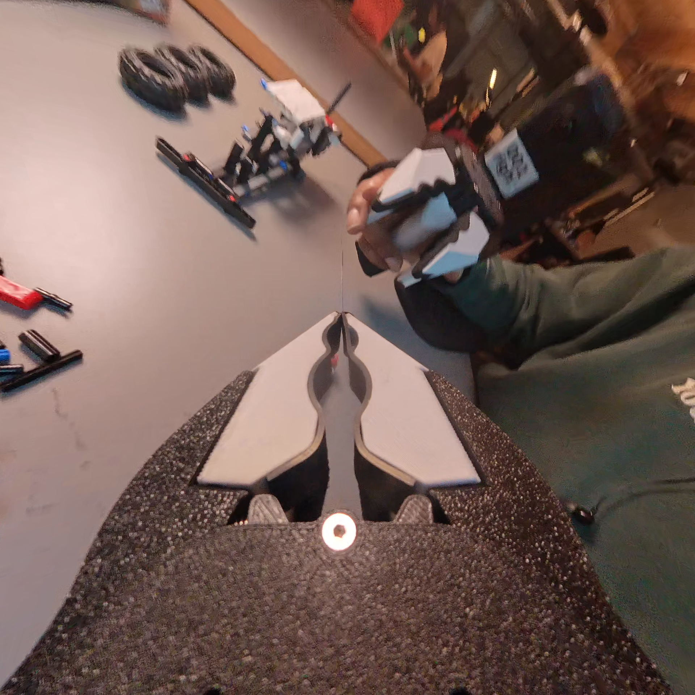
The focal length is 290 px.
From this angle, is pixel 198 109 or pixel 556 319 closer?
pixel 198 109

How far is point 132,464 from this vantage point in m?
0.142

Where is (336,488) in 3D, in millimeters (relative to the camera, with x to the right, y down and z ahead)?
(-8, 97, 200)

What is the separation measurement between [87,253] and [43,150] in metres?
0.086

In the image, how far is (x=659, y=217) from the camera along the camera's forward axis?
4.480 metres

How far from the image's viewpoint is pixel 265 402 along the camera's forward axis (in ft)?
0.278

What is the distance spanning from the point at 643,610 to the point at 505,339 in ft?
0.961

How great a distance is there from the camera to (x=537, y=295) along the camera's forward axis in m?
0.379

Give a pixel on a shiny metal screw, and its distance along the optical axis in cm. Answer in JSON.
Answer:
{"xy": [338, 531], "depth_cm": 5.3}

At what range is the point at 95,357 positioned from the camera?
155 millimetres

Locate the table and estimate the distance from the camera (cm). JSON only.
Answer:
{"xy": [113, 263], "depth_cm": 18.5}

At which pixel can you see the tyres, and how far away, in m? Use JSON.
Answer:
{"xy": [176, 77], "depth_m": 0.287}

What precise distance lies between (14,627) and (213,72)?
48.6 centimetres

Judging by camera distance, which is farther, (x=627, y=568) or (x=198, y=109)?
(x=198, y=109)

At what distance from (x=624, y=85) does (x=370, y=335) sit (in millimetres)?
7246

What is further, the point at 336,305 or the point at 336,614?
the point at 336,305

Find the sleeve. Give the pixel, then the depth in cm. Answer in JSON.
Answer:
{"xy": [564, 300], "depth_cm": 36.5}

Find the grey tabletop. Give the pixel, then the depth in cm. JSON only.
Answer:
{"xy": [150, 282], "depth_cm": 19.3}

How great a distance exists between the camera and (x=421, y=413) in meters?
0.082

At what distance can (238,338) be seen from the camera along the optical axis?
0.212 metres

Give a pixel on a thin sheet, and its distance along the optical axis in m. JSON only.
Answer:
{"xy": [341, 278], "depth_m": 0.332}

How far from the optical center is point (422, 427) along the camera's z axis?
7.7 centimetres

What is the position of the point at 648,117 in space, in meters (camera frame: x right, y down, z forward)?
(4.777, -3.651, 4.628)
